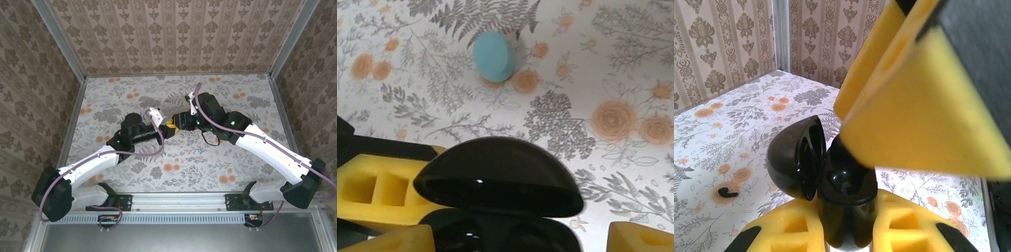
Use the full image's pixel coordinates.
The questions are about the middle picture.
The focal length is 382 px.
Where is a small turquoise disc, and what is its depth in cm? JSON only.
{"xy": [495, 53], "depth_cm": 42.0}
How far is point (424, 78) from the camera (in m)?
0.483
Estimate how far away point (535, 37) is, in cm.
43.8
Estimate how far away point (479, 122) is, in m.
0.429
